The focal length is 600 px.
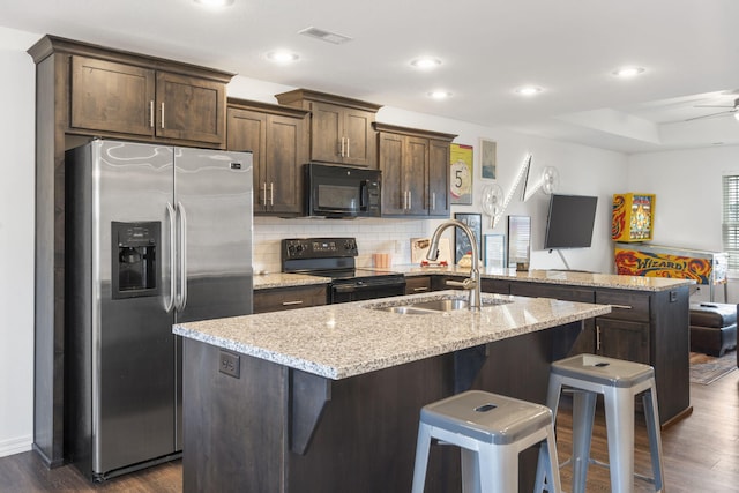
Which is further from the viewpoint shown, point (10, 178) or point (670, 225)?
point (670, 225)

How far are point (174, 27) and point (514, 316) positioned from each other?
95.3 inches

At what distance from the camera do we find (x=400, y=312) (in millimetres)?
2906

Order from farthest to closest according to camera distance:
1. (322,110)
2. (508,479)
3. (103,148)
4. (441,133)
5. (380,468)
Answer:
(441,133)
(322,110)
(103,148)
(380,468)
(508,479)

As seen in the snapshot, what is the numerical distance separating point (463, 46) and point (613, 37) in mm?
884

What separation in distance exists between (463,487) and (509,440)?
41 cm

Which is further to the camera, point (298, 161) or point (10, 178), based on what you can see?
point (298, 161)

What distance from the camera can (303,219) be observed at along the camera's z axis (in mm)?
5023

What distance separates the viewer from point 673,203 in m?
9.11

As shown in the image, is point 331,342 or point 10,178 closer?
point 331,342

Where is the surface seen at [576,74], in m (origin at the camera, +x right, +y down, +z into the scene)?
(1.54, -1.28, 4.42)

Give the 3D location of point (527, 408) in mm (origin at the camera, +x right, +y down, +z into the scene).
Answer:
(505, 518, 1907)

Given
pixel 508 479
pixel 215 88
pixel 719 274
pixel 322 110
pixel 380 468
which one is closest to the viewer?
pixel 508 479

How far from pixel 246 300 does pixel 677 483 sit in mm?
2573

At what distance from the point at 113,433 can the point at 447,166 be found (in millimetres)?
3856

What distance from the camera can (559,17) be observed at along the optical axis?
3223mm

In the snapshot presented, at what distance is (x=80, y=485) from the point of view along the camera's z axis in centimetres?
309

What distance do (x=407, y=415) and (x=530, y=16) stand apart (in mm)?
2224

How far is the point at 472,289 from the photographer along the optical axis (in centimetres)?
278

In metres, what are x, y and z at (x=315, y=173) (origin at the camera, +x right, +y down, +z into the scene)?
(-0.41, -0.56, 4.60)

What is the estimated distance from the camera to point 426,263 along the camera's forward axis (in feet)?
19.0

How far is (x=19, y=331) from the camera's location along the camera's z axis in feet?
11.4

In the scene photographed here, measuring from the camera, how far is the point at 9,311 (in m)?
3.46
